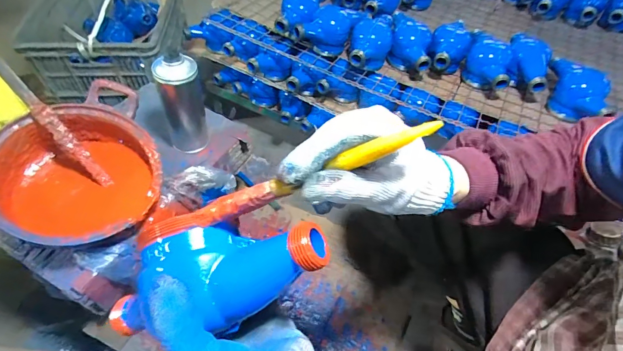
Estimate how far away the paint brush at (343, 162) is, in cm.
22.9
